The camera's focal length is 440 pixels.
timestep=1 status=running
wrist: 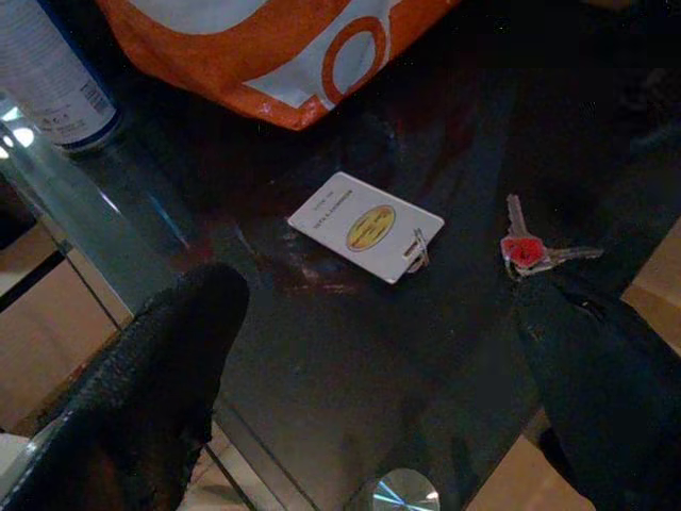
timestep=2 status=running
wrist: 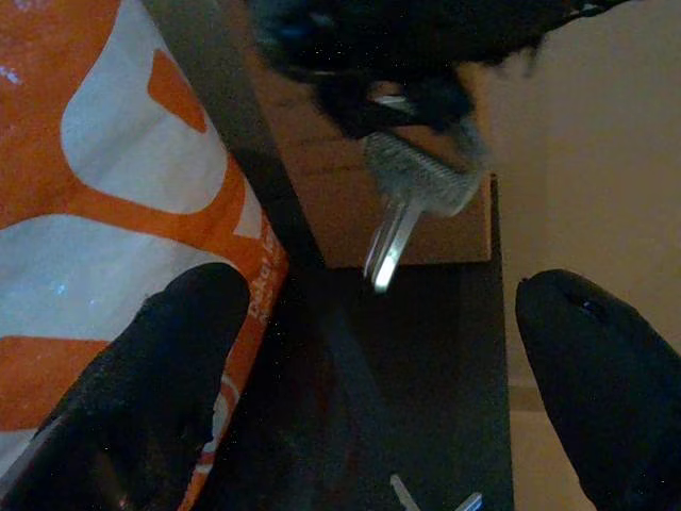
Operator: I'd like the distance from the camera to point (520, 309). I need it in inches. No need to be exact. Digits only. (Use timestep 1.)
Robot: 4
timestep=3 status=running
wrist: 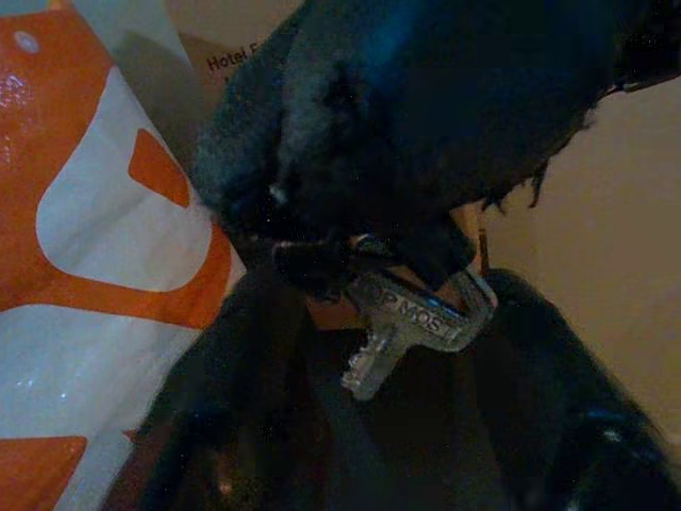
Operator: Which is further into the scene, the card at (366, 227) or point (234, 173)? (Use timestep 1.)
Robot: point (234, 173)
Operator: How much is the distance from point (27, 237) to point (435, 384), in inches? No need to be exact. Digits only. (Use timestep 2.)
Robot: 12
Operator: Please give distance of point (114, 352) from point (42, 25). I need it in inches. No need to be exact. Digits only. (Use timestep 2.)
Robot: 9
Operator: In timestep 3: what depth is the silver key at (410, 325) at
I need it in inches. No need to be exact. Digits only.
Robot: 3
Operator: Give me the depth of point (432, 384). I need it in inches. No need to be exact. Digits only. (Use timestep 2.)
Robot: 14
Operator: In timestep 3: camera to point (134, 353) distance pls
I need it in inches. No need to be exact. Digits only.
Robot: 11
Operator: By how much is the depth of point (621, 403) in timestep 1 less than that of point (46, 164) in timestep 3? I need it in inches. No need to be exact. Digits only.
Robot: 7
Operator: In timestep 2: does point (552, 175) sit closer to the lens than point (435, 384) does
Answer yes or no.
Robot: No
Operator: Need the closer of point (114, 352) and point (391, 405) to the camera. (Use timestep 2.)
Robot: point (114, 352)
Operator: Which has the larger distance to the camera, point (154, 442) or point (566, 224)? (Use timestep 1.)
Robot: point (566, 224)
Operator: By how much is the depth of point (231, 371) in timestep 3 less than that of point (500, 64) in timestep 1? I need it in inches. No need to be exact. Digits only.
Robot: 10
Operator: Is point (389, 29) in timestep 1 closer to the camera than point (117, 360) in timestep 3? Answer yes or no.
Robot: No
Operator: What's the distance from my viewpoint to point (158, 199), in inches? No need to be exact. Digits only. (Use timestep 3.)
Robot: 12
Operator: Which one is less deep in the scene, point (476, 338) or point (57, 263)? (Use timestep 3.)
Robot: point (476, 338)
